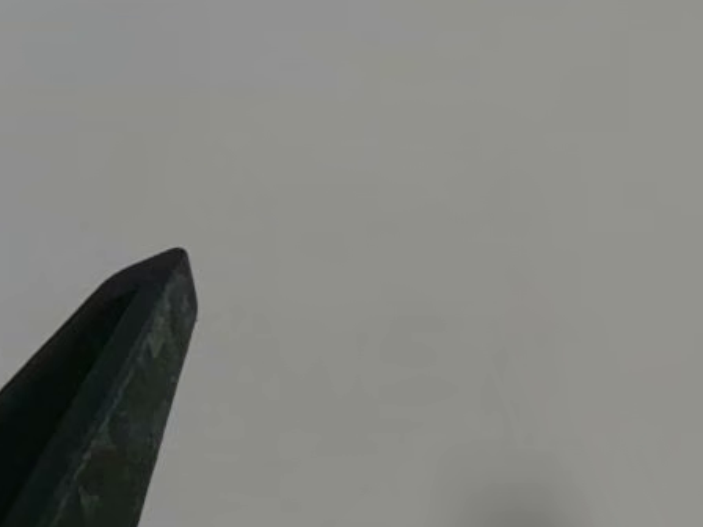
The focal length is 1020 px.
Say whether pixel (x=639, y=267) sits closer to the lens than pixel (x=16, y=129) does.

yes

Where along the depth axis is pixel (x=11, y=167), counting from the camera? Answer in m. No need to be exact.

1.4

Range to pixel (x=488, y=80)? Answer in m. No need to be exact.

1.5

Estimate the distance from the camera to pixel (x=383, y=156). Answer in m. No need to be exact.

1.4

So how far away from us is pixel (x=270, y=433) in this picture? Answer in m. No need to be exact.

1.1

i need the depth for pixel (x=626, y=305)
Answer in m. No need to be exact.

1.2

